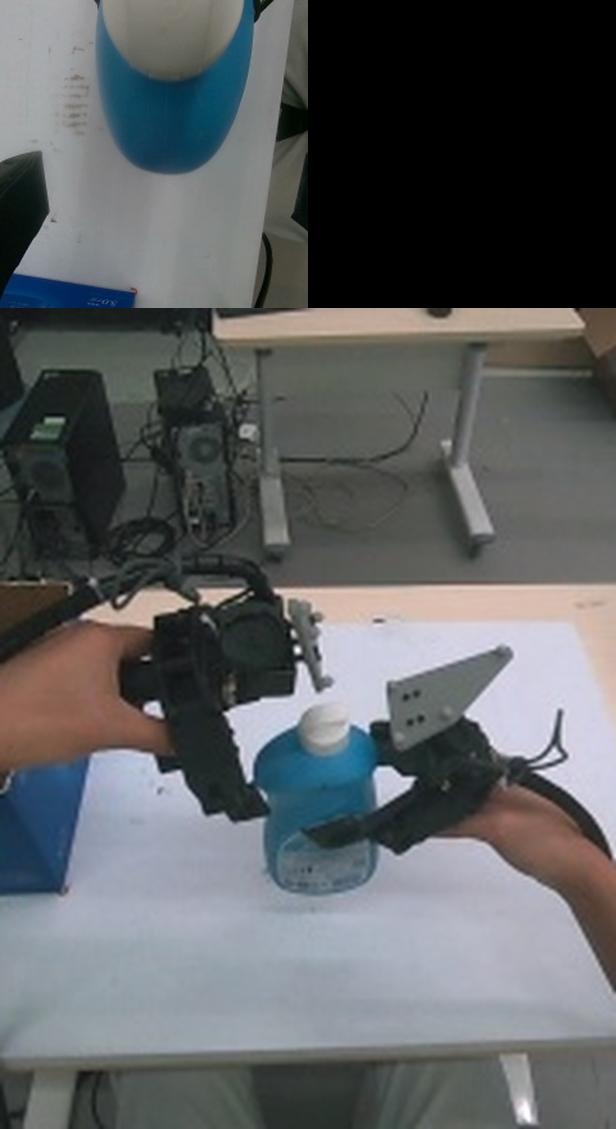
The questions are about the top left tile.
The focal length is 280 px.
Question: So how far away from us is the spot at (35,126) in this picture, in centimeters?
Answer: approximately 33.9cm

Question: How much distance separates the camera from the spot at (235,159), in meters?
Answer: approximately 0.328m

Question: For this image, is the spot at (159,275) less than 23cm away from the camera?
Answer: no

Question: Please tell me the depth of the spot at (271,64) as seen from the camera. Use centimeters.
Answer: approximately 31.7cm

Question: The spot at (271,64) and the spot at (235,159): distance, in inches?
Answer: approximately 4.5in

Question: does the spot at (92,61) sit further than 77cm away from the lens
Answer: no

